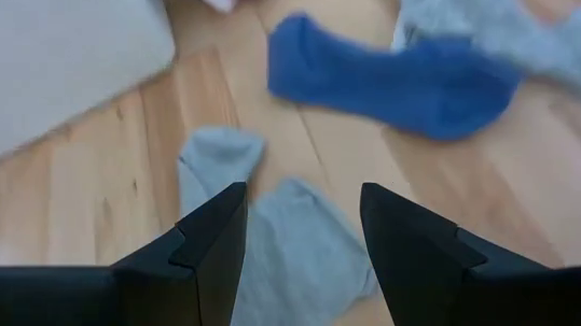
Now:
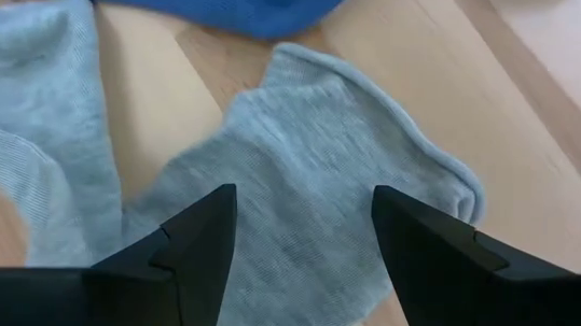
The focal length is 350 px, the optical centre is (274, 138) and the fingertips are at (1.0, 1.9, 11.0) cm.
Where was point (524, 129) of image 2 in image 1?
out of view
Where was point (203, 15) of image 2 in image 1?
[402, 122]
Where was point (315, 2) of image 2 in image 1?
[471, 121]
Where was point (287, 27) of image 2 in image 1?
[453, 134]
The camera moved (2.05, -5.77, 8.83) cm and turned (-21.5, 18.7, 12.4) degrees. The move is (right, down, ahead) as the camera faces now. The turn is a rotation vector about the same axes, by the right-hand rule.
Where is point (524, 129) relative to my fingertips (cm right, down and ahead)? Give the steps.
In image 1: out of view, so can't triangulate
Depth: about 12.0 cm
Right of the camera = (x - centre x) * depth / focal length = (524 - 274) * 12.0 / 350 = 8.6 cm
Down from the camera = (y - centre y) * depth / focal length = (129 - 138) * 12.0 / 350 = -0.3 cm
From the fingertips = (right, down, depth) - fingertips = (8.6, -0.3, 12.0) - (1.0, 1.9, 11.0) = (7.6, -2.2, 1.0) cm
Is that point where the fingertips would close? no
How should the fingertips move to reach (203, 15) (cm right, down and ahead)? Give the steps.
In image 1: (402, 122)
Lens distortion: small
Corrected for the turn = (402, 122) rotated by (21.5, -18.7, -12.4) degrees = (267, -30)
Shift in x = 267 - 203 = 64 px
Pixels from centre = 267 - 274 = -7 px
Depth = (focal length * move right - pixels from centre * move ahead) / shift = (350 * 2.05 - (-7) * 8.83) / 64 = (717.5 - (-61.81)) / 64 = 779.31 / 64 = 12.2 cm
Right of the camera = (x - centre x) * depth / focal length = (203 - 274) * 12.2 / 350 = -2.5 cm
Down from the camera = (y - centre y) * depth / focal length = (15 - 138) * 12.2 / 350 = -4.3 cm
From the fingertips = (right, down, depth) - fingertips = (-2.5, -4.3, 12.2) - (1.0, 1.9, 11.0) = (-3.5, -6.2, 1.2) cm
Is that point where the fingertips would close? no
